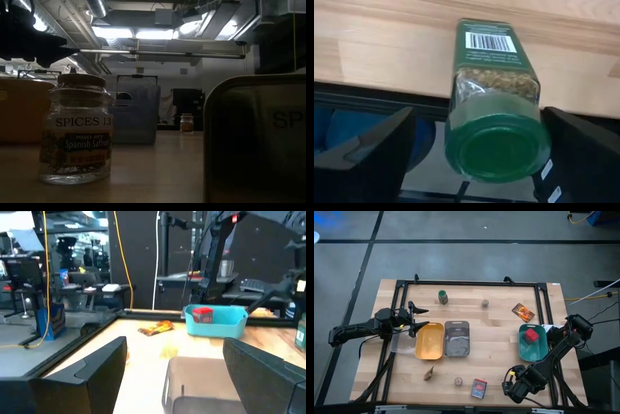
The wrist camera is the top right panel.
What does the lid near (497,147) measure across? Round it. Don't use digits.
Four centimetres
